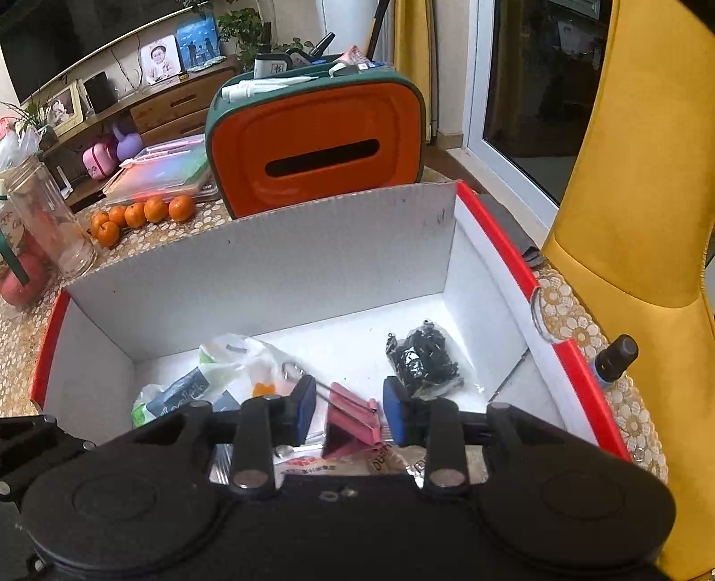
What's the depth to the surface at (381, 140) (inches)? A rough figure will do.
10 inches.
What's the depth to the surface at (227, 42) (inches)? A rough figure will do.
45 inches.
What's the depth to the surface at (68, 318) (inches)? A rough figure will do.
6 inches.
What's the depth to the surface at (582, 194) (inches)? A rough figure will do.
10 inches.
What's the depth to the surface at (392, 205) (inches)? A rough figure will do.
7 inches.
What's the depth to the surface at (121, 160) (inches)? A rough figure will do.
48 inches.
